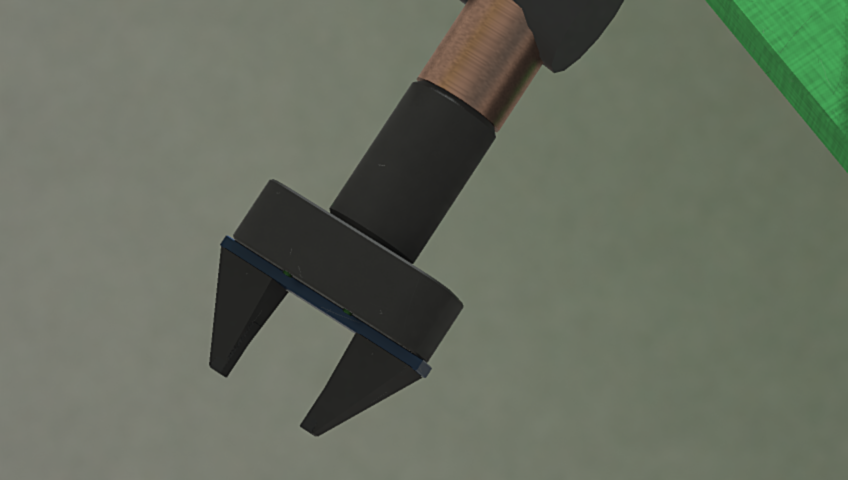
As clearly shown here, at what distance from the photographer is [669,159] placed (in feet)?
7.265

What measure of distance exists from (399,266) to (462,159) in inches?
2.38

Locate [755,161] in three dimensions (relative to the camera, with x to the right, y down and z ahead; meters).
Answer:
(0.295, -0.070, 2.213)

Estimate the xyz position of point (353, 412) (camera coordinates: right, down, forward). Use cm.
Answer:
(-3.2, 7.9, 113.1)

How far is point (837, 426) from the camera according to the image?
2.124 metres

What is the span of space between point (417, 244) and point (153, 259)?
3.523 ft

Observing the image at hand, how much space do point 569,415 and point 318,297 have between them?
1.017 m

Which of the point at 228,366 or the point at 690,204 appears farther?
the point at 690,204

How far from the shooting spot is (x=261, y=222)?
1.131 meters

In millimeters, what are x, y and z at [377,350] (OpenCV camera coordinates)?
(-21, 50, 1118)

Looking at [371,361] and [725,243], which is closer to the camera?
[371,361]

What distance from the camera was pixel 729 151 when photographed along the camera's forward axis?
2217 mm

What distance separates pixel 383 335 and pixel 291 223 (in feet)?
0.216

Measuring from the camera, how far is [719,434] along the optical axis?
2.122 meters

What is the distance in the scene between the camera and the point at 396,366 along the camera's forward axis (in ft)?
3.658

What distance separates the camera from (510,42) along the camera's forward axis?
1.133 metres

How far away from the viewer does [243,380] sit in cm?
214.2

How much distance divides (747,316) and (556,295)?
0.547ft

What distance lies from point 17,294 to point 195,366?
171mm

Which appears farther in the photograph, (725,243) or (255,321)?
(725,243)

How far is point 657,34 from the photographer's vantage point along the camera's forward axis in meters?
2.259
